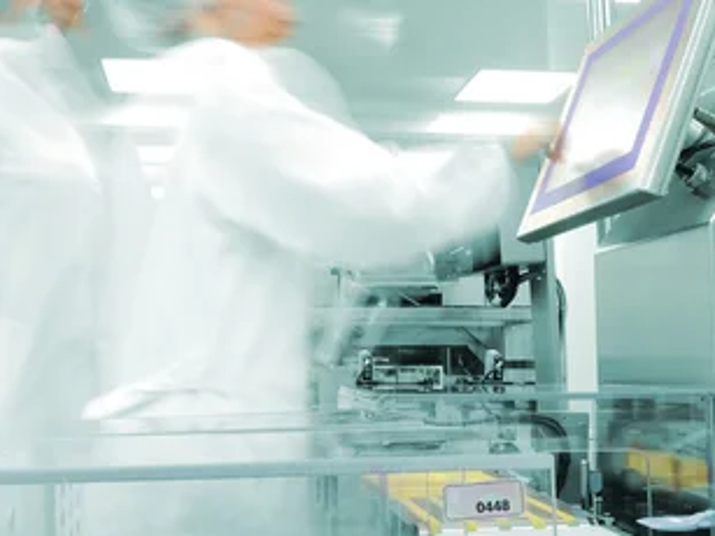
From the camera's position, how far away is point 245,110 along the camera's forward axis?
3.99 ft

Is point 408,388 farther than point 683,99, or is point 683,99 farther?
point 408,388

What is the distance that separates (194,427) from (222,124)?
1.72 feet

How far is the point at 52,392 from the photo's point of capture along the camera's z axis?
56.0 inches

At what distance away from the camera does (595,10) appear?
5.05ft

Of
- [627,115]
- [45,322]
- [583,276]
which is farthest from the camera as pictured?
[583,276]

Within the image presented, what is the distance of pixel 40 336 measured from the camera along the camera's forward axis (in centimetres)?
139

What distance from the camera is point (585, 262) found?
444cm

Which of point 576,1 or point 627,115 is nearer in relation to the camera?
point 627,115

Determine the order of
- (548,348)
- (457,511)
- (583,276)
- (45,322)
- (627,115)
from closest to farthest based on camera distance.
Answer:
(457,511) < (627,115) < (45,322) < (548,348) < (583,276)

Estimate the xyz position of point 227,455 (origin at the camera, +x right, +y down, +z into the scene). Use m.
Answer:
(-0.09, 0.13, 0.60)

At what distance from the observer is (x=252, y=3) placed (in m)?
1.38

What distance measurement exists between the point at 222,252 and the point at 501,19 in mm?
2877

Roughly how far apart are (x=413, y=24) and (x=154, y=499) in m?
3.48

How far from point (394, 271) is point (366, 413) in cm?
107

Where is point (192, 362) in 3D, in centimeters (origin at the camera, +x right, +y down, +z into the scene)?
(-23, 13, 120)

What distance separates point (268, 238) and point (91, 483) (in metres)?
0.71

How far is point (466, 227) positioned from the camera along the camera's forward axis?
128 centimetres

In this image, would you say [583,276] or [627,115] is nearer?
[627,115]

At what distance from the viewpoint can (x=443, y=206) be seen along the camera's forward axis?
1237mm

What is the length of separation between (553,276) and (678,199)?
636mm

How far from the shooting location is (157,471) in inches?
20.9

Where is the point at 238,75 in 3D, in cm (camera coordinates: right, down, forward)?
(-17, -28, 126)
